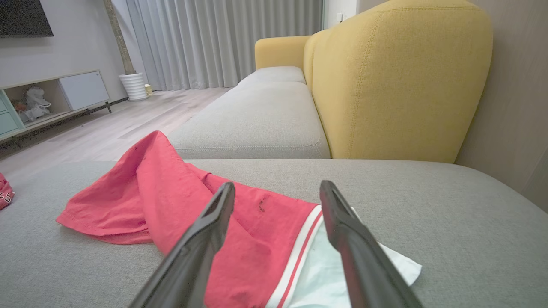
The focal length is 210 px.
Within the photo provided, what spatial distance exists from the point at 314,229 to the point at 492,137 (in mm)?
515

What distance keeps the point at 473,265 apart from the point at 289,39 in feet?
9.575

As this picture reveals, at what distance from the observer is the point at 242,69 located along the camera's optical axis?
3.597m

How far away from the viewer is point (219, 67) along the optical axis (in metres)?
3.590

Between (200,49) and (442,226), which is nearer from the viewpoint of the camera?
(442,226)

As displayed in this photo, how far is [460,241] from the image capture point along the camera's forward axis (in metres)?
0.248

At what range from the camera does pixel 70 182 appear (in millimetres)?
426

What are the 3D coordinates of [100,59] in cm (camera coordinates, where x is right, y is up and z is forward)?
(-232.5, 150.3, 271.5)

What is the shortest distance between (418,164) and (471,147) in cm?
20.3

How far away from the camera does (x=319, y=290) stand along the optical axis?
202mm

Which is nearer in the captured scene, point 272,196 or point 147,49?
point 272,196

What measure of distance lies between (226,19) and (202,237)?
3997mm

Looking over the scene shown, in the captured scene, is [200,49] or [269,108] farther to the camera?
[200,49]

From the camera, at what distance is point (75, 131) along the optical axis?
79.72 inches

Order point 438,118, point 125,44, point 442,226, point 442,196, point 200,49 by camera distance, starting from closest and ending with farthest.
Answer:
point 442,226
point 442,196
point 438,118
point 125,44
point 200,49

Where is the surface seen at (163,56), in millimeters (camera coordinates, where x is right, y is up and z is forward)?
(-1914, 1977, 3563)

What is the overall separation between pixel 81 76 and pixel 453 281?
3149 millimetres

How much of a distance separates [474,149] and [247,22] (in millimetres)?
3680

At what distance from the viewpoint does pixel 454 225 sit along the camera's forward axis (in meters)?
0.270

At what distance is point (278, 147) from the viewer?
622 mm

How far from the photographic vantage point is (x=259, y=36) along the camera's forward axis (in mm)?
3325

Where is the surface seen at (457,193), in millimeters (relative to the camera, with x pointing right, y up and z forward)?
(294, -37, 329)

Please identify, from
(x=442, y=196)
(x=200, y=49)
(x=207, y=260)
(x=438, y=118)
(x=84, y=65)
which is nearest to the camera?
(x=207, y=260)
